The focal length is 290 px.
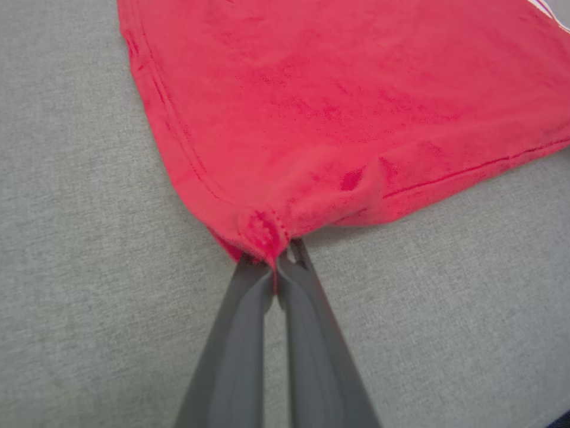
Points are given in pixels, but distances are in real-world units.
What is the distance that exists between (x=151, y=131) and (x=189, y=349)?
0.408 feet

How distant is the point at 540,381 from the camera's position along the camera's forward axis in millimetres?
153

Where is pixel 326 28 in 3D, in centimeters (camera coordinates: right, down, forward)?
(3.4, -15.0, 22.8)

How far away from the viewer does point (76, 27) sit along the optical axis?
0.208 meters

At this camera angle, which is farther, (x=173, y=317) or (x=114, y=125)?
(x=114, y=125)

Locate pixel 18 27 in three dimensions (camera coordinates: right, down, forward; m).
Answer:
(-0.207, -0.144, 0.206)

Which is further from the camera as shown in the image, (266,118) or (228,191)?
(266,118)

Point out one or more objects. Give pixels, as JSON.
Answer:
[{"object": "red hem", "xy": [259, 232]}]

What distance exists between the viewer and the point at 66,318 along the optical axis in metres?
0.133

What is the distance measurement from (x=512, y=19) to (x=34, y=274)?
42.4 cm

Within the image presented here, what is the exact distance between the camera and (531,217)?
0.610ft

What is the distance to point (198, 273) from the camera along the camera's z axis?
0.147m

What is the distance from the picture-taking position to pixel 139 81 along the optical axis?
7.22 inches

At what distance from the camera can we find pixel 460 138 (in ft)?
0.626

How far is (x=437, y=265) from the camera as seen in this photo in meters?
0.166

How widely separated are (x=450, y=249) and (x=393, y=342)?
0.065m

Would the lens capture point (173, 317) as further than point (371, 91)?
No

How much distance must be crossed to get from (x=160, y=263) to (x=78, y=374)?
0.059 m
